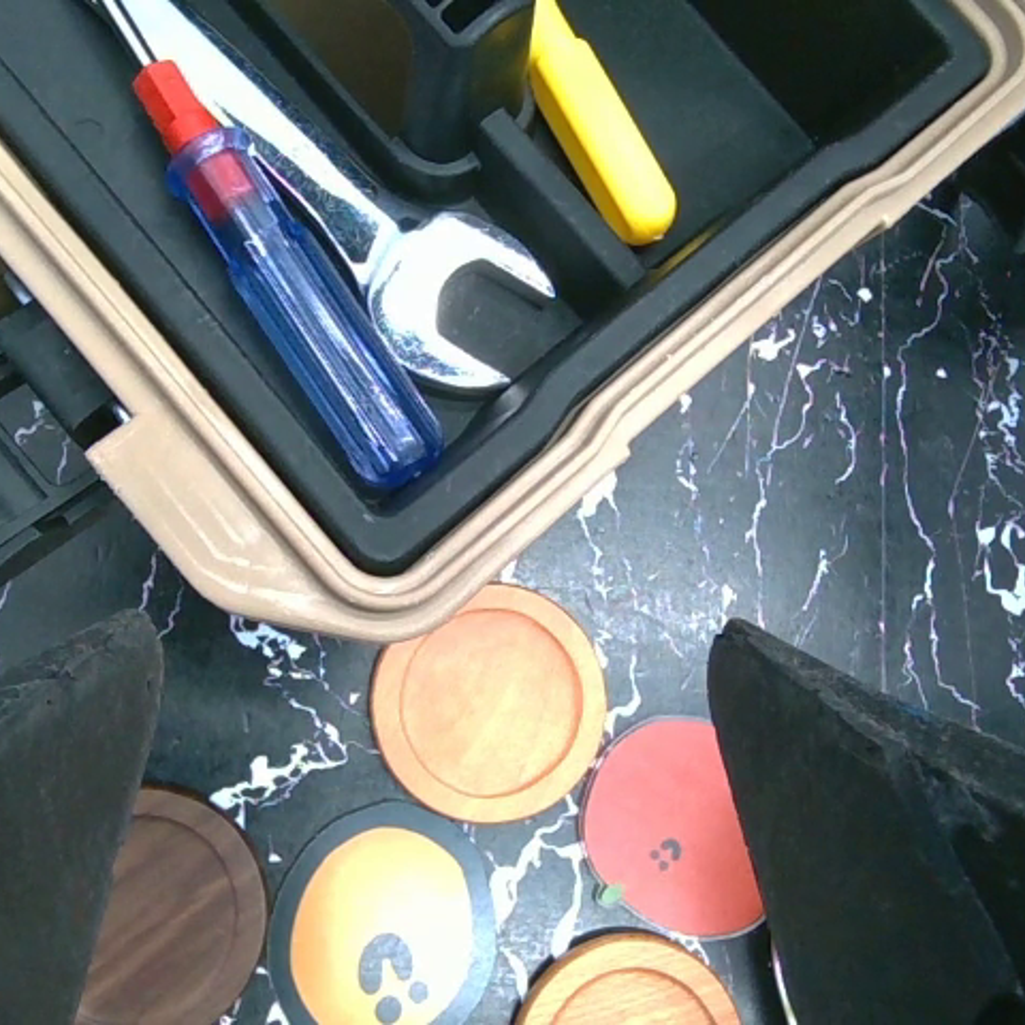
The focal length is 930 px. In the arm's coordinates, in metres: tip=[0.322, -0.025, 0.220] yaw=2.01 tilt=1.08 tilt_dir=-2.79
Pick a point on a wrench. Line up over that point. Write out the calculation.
Wrench: at (404, 261)
Where the gripper would land: (408, 643)
Offset right in the picture ≈ 0.002 m
Offset up in the picture ≈ 0.098 m
Picture right, in the arm's axes = (cos(yaw), sin(yaw)) = (cos(2.01), sin(2.01)) = (-0.425, 0.905)
Picture up, in the arm's axes = (-sin(yaw), cos(yaw)) = (-0.905, -0.425)
Move = offset right × picture right + offset up × picture up = 0.002 × (-0.425, 0.905) + 0.098 × (-0.905, -0.425) = (-0.090, -0.040) m
Goal = tip + move = (0.322, -0.025) + (-0.090, -0.040) = (0.232, -0.065) m
Length of the move = √((-0.090)² + (-0.040)²) = 0.098 m
Already lined up (within 0.02 m)? 0.098 ≥ 0.02, so no
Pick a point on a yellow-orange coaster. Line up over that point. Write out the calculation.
Yellow-orange coaster: at (492, 692)
Where the gripper would land: (408, 643)
Offset right in the picture ≈ 0.052 m
Offset up in the picture ≈ -0.008 m
Picture right, in the arm's axes = (cos(yaw), sin(yaw)) = (cos(2.01), sin(2.01)) = (-0.425, 0.905)
Picture up, in the arm's axes = (-sin(yaw), cos(yaw)) = (-0.905, -0.425)
Move = offset right × picture right + offset up × picture up = 0.052 × (-0.425, 0.905) + (-0.008) × (-0.905, -0.425) = (-0.015, 0.050) m
Goal = tip + move = (0.322, -0.025) + (-0.015, 0.050) = (0.307, 0.025) m
Length of the move = √((-0.015)² + 0.050²) = 0.052 m
Already lined up (within 0.02 m)? 0.052 ≥ 0.02, so no
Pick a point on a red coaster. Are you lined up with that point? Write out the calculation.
Red coaster: at (660, 821)
Where the gripper would land: (408, 643)
Offset right in the picture ≈ 0.118 m
Offset up in the picture ≈ -0.057 m
Picture right, in the arm's axes = (cos(yaw), sin(yaw)) = (cos(2.01), sin(2.01)) = (-0.425, 0.905)
Picture up, in the arm's axes = (-sin(yaw), cos(yaw)) = (-0.905, -0.425)
Move = offset right × picture right + offset up × picture up = 0.118 × (-0.425, 0.905) + (-0.057) × (-0.905, -0.425) = (0.001, 0.131) m
Goal = tip + move = (0.322, -0.025) + (0.001, 0.131) = (0.323, 0.106) m
Length of the move = √(0.001² + 0.131²) = 0.131 m
Lined up (within 0.02 m)? 0.131 ≥ 0.02, so no
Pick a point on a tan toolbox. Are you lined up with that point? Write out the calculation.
Tan toolbox: at (253, 549)
Where the gripper would land: (408, 643)
Offset right in the picture ≈ -0.030 m
Offset up in the picture ≈ 0.018 m
Picture right, in the arm's axes = (cos(yaw), sin(yaw)) = (cos(2.01), sin(2.01)) = (-0.425, 0.905)
Picture up, in the arm's axes = (-sin(yaw), cos(yaw)) = (-0.905, -0.425)
Move = offset right × picture right + offset up × picture up = -0.030 × (-0.425, 0.905) + 0.018 × (-0.905, -0.425) = (-0.004, -0.035) m
Goal = tip + move = (0.322, -0.025) + (-0.004, -0.035) = (0.318, -0.060) m
Length of the move = √((-0.004)² + (-0.035)²) = 0.035 m
Lined up (within 0.02 m)? 0.035 ≥ 0.02, so no
